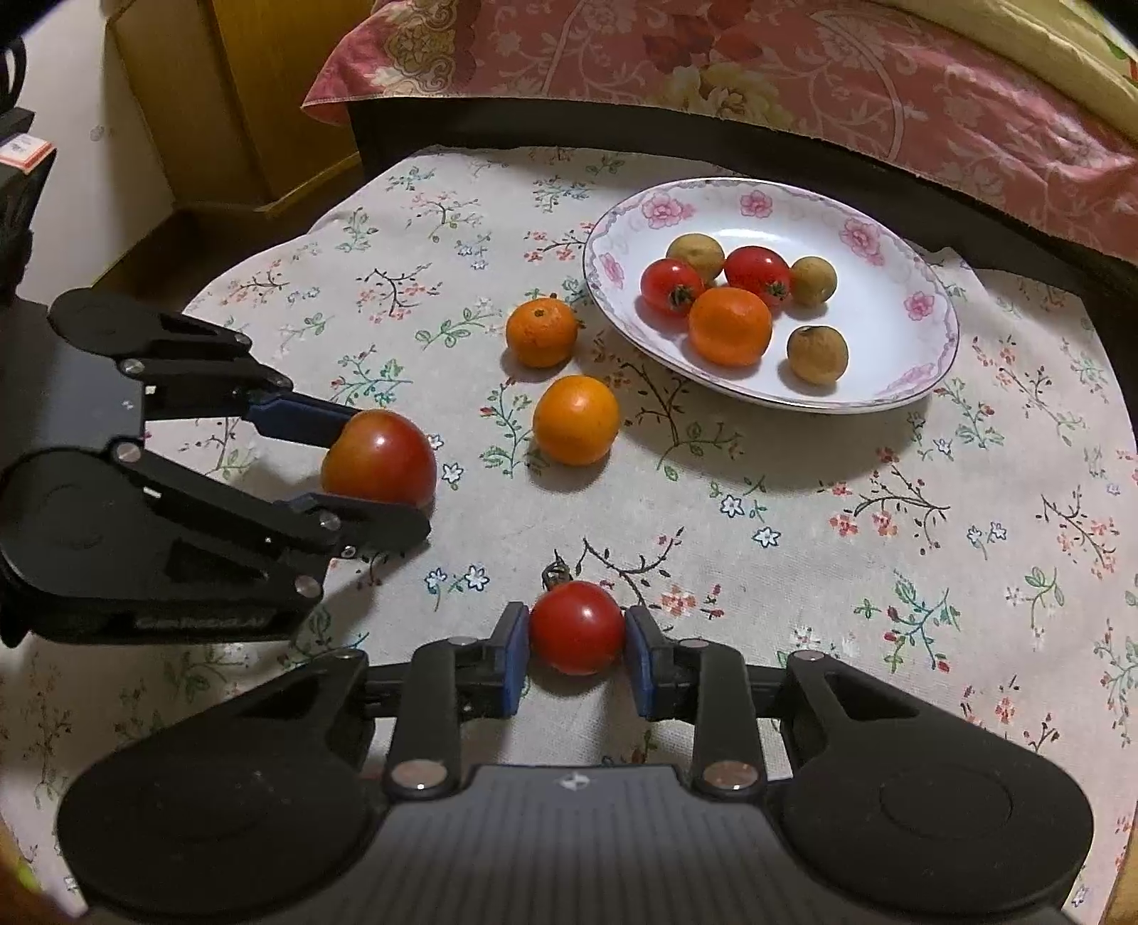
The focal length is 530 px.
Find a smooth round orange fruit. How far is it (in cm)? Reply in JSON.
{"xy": [578, 413], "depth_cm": 18.8}
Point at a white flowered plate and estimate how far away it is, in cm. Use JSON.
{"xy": [895, 316], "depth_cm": 22.3}
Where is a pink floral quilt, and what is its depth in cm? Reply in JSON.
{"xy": [575, 49], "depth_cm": 28.3}
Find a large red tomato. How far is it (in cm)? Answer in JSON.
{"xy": [381, 457], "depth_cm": 17.1}
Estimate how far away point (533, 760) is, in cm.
15.1
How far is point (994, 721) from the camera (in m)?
0.133
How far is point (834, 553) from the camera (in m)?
0.177
